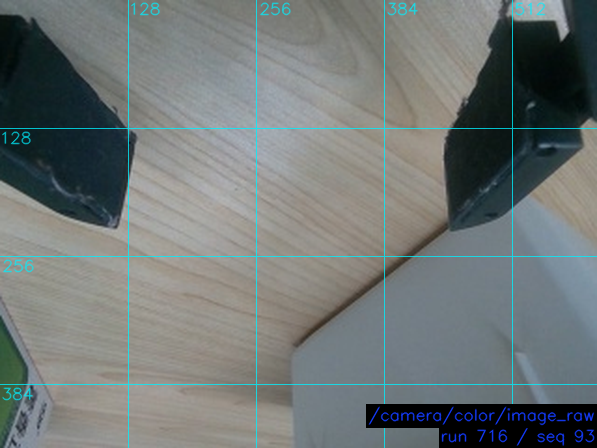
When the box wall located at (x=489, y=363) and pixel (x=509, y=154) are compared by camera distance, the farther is the box wall located at (x=489, y=363).
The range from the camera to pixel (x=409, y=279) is 18.0 cm.
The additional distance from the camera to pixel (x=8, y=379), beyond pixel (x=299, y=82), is 7.4 cm.
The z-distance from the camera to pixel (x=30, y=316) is 20.1 cm.
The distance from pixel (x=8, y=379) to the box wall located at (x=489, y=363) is 21.5 cm.
